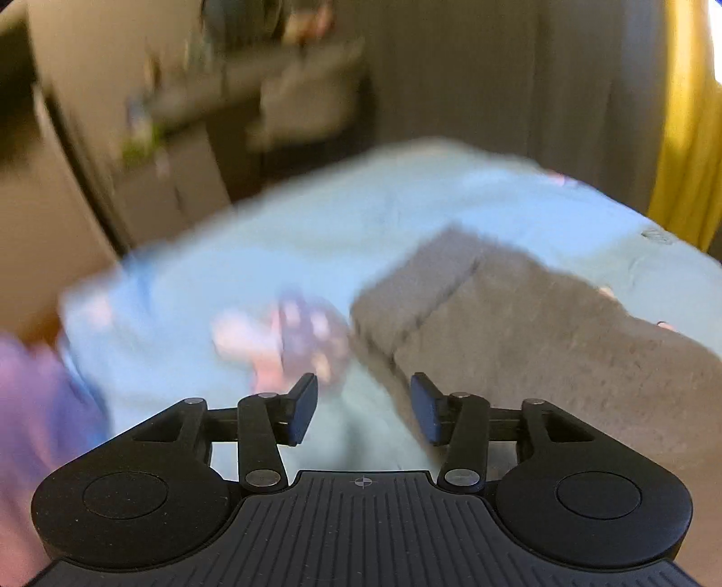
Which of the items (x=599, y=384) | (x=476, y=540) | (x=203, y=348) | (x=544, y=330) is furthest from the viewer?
(x=203, y=348)

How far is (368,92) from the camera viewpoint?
1200 millimetres

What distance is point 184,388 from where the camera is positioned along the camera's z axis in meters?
0.257

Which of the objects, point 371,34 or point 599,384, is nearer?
point 599,384

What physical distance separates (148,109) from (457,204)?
1.226m

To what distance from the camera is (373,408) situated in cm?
20.8

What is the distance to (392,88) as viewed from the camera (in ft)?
3.684

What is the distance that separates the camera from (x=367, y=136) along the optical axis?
1357 mm

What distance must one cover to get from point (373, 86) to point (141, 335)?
128.4 cm

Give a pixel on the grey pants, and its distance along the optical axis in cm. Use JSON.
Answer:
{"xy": [519, 325], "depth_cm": 22.1}

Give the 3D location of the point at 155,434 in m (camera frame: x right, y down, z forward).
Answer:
(-0.055, 0.035, 0.072)

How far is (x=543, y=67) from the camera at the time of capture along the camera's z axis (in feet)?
2.355

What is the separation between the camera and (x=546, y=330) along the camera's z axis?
214 millimetres

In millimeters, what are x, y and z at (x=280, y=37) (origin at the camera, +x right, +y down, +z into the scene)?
(-363, -1151, 1100)

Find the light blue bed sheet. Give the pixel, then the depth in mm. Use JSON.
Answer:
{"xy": [316, 235], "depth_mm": 351}

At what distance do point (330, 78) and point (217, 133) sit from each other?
1.573 ft

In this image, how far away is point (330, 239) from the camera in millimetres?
342

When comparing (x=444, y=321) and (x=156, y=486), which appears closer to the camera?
(x=156, y=486)

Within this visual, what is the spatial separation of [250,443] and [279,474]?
1.5 centimetres
